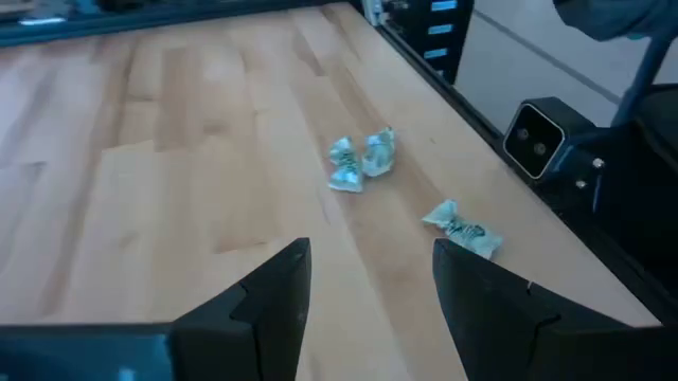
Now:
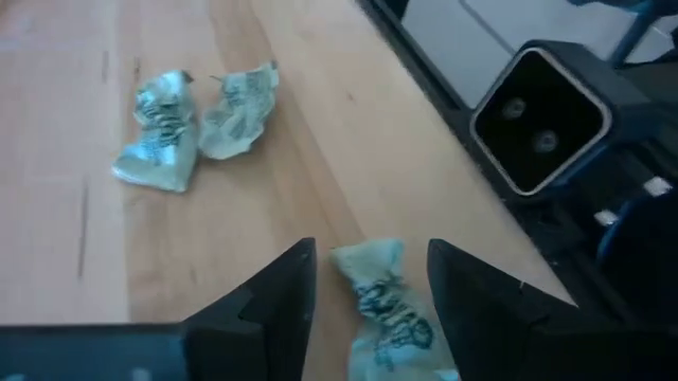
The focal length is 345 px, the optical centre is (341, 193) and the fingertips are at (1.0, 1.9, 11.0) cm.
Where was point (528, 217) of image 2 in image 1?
[543, 192]
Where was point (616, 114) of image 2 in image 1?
[567, 131]
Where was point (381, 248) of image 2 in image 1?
[445, 205]
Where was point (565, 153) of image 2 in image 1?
[550, 153]
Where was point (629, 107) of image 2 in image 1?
[575, 127]
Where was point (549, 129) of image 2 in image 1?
[540, 142]
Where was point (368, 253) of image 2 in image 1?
[440, 210]
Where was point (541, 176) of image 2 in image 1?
[542, 167]
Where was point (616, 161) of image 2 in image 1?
[578, 154]
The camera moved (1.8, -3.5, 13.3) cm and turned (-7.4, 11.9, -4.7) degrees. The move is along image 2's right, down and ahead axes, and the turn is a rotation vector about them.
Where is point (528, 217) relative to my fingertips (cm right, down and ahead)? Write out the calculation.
In image 1: (543, 192)
Lens distortion: small
Corrected for the turn = (543, 192) rotated by (7.4, -11.9, 4.7) degrees = (458, 162)
Disparity in x = 458 - 528 = -70 px
Pixels from centre = 458 - 341 = 117 px
Depth = (focal length * move right - pixels from centre * move ahead) / disparity = (345 * 1.8 - 117 * 13.3) / (-70) = (621 - 1556.1) / (-70) = -935.1 / (-70) = 13.4 cm
Right of the camera = (x - centre x) * depth / focal length = (528 - 341) * 13.4 / 345 = 7.3 cm
Down from the camera = (y - centre y) * depth / focal length = (217 - 193) * 13.4 / 345 = 0.9 cm
Offset = (right, down, depth) - fingertips = (7.3, 0.9, 13.4) - (1.0, 1.9, 11.0) = (6.3, -1.0, 2.4) cm
Between the fingers? no
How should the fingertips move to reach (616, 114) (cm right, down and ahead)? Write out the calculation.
In image 1: (567, 131)
Lens distortion: small
Corrected for the turn = (567, 131) rotated by (7.4, -11.9, 4.7) degrees = (486, 107)
Disparity in x = 486 - 616 = -130 px
Pixels from centre = 486 - 341 = 145 px
Depth = (focal length * move right - pixels from centre * move ahead) / disparity = (345 * 1.8 - 145 * 13.3) / (-130) = (621 - 1928.5) / (-130) = -1307.5 / (-130) = 10.1 cm
Right of the camera ≈ 8.2 cm
Down from the camera ≈ -2.4 cm
Offset = (right, down, depth) - fingertips = (8.2, -2.4, 10.1) - (1.0, 1.9, 11.0) = (7.2, -4.3, -0.9) cm
Between the fingers? no
